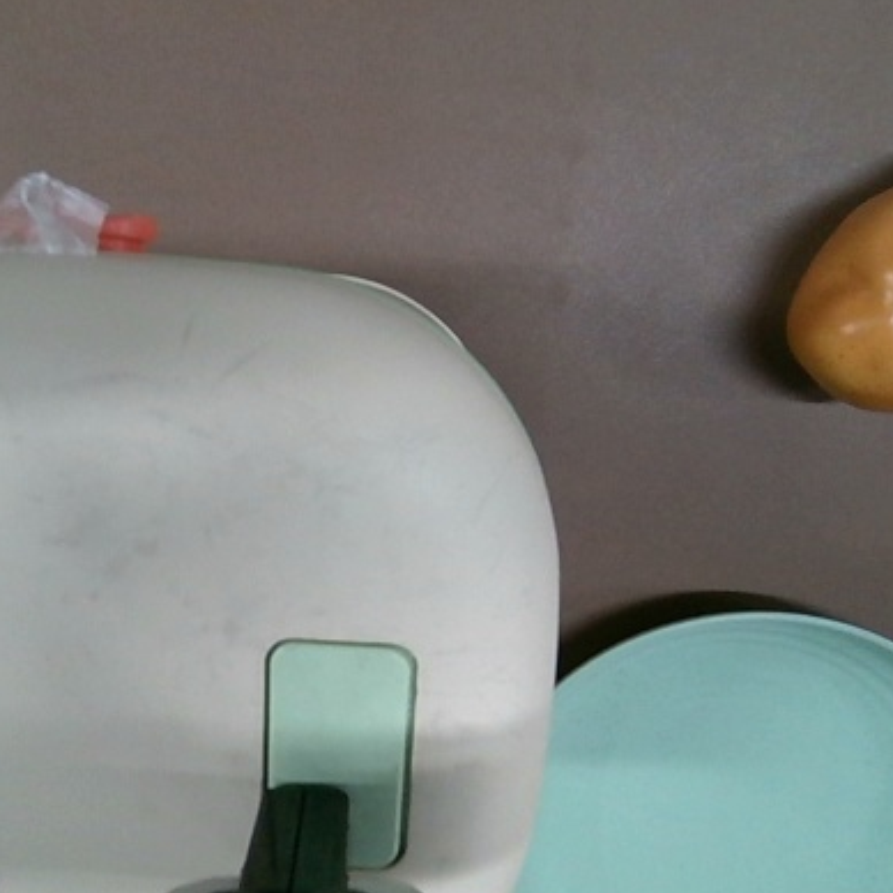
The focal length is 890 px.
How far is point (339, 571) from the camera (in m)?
0.144
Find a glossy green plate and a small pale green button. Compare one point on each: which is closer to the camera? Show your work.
Glossy green plate: at (776, 832), depth: about 35.0 cm
Small pale green button: at (341, 696), depth: about 14.9 cm
Depths: 14.9 < 35.0
Closer: small pale green button
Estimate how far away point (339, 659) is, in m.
0.147
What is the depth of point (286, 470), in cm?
14.1
